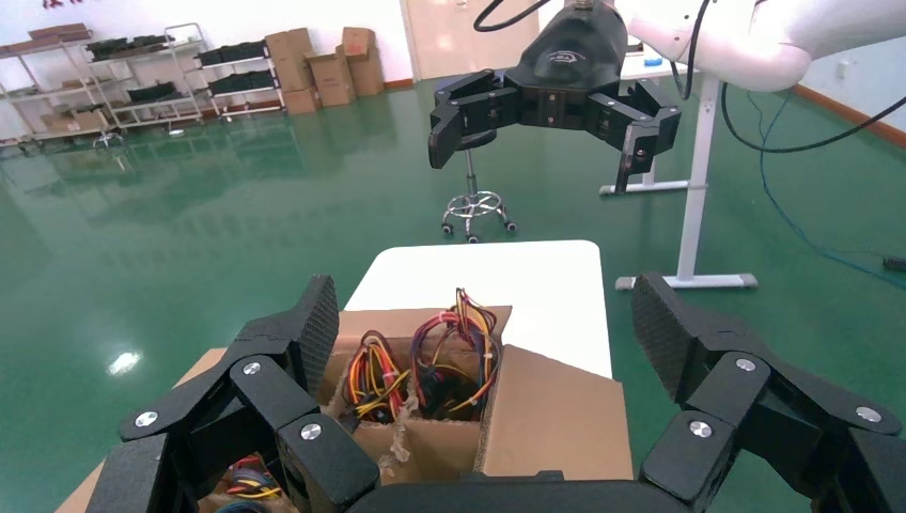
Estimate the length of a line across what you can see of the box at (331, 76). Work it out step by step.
Actual span ≈ 43.2 cm
Opposite edges: (315, 82), (348, 71)
Span in pixels = √((348 - 315)² + (82 - 71)²) = 35 px
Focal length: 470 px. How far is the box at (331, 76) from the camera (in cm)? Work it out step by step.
Distance = focal length × actual span / span in pixels = 470 × 43.2 / 35 = 580.1 cm
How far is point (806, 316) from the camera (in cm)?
167.3
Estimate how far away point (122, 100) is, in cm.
595.8
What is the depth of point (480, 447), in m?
0.399
